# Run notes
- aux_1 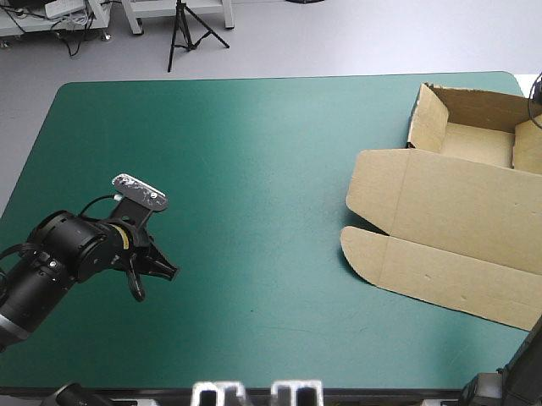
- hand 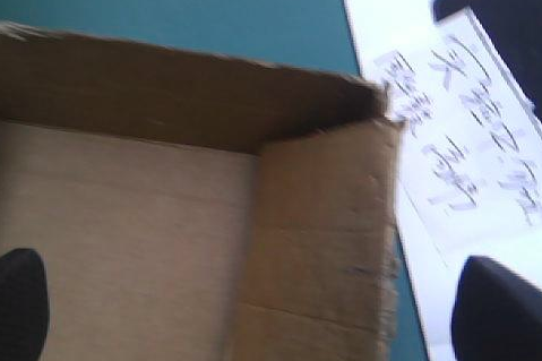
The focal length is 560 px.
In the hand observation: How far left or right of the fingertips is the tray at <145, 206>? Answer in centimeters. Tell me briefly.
Should be 5.9 centimetres left.
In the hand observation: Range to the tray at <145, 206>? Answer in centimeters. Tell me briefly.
Estimated at 32.0 centimetres.
